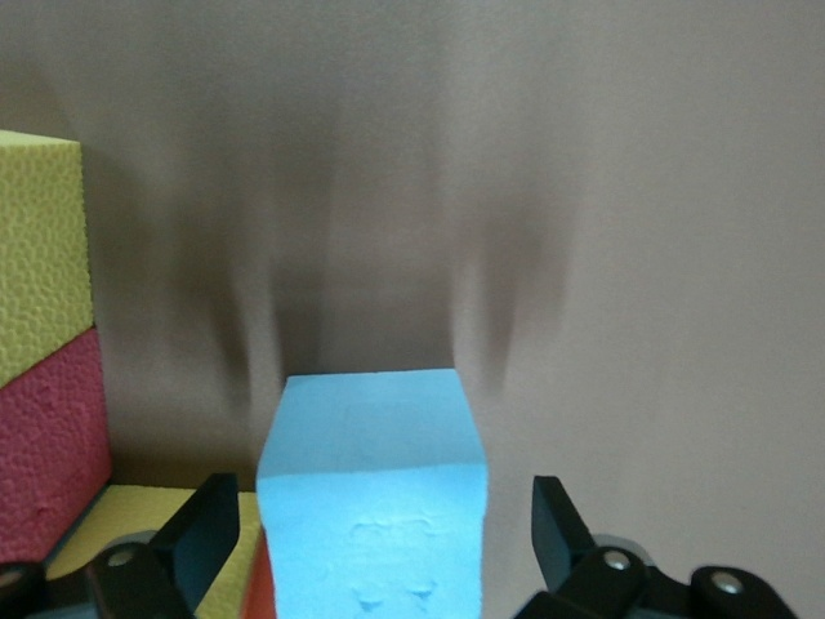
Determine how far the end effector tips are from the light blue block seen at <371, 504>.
Distance is 4.3cm.
